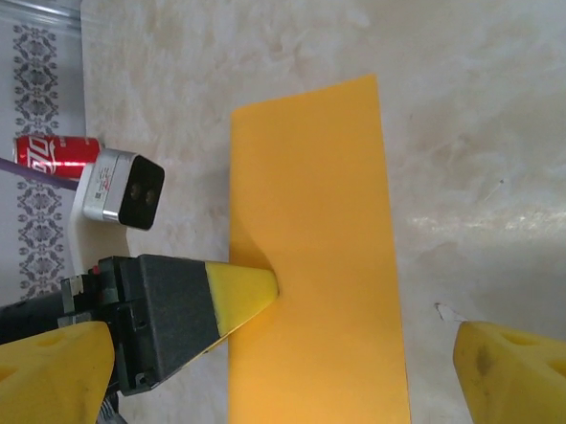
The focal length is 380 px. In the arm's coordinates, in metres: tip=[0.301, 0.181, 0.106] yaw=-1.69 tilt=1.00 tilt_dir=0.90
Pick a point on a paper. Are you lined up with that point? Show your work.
Paper: pixel (321, 357)
Going straight down, the gripper lands at: (471, 285)
Gap right in the image ≈ -0.080 m
Gap up in the image ≈ -0.054 m
Image right, in the arm's axes = (cos(yaw), sin(yaw)) = (cos(-1.69), sin(-1.69)) = (-0.119, -0.993)
Image up, in the arm's axes = (-sin(yaw), cos(yaw)) = (0.993, -0.119)
Move = gap right × image right + gap up × image up = -0.080 × (-0.119, -0.993) + (-0.054) × (0.993, -0.119) = (-0.044, 0.086) m
Goal = tip + move = (0.301, 0.181) + (-0.044, 0.086) = (0.257, 0.267) m
Distance to move = √((-0.044)² + 0.086²) = 0.097 m
Lined up (within 0.02 m)? 0.097 ≥ 0.02, so no
